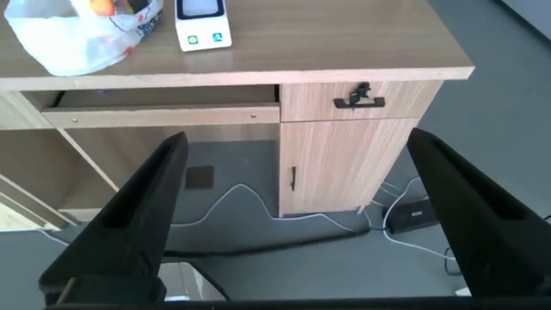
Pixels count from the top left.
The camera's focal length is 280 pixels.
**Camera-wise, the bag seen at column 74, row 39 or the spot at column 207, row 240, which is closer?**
It looks like the bag seen at column 74, row 39 is nearer.

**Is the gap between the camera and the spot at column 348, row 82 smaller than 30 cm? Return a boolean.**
false

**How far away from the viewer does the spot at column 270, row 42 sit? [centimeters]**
That's 55.8 cm.

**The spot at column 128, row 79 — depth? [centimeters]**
Roughly 50.7 cm.

